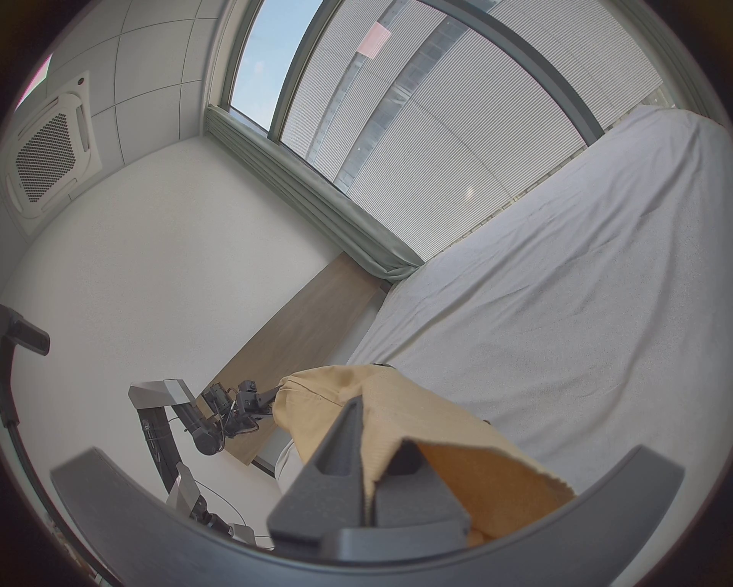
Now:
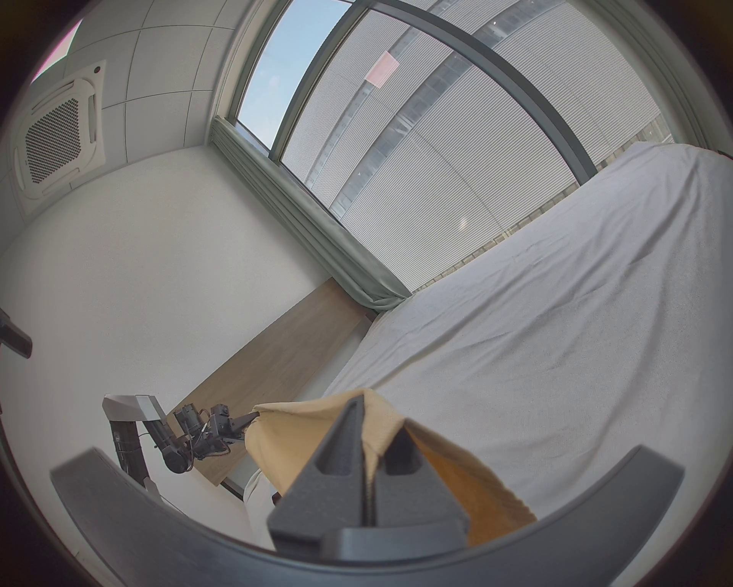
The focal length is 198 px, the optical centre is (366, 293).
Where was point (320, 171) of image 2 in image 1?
[319, 149]
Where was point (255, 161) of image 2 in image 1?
[255, 143]
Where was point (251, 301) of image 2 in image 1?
[266, 281]
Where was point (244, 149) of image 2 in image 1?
[242, 133]
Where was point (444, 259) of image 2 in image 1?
[455, 225]
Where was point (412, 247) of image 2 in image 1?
[422, 214]
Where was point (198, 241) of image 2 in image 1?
[207, 228]
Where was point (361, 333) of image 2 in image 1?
[377, 304]
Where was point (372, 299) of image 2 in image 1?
[386, 269]
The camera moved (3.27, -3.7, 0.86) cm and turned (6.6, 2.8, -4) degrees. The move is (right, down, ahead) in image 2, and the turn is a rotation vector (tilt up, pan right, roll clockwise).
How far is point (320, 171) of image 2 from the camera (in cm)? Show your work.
Same point in image 1: (319, 149)
Lens distortion: too large to triangulate
Depth ≈ 130.7 cm
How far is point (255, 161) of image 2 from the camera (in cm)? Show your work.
Same point in image 1: (255, 143)
Lens distortion: too large to triangulate
Depth ≈ 129.2 cm
